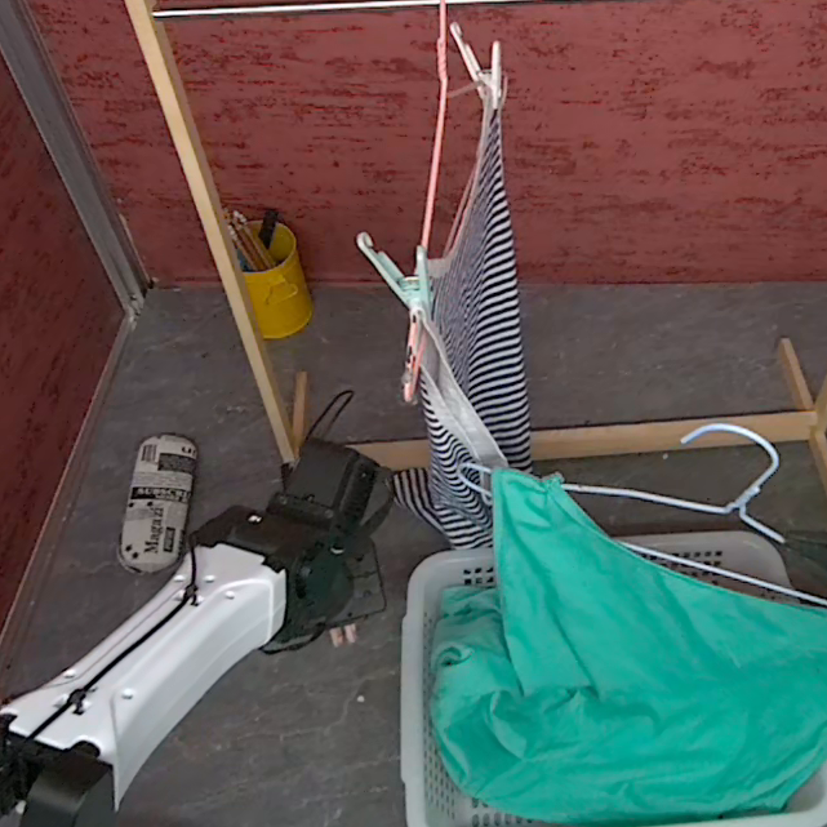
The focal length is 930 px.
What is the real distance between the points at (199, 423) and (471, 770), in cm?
54.9
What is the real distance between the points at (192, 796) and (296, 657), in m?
0.147
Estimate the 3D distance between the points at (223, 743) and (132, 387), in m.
0.470
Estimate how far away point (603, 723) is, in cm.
80.9
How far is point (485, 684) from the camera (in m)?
0.745
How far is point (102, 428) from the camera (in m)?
1.151
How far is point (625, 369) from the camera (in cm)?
115.5
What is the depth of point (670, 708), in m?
0.839
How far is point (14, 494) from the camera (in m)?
1.004
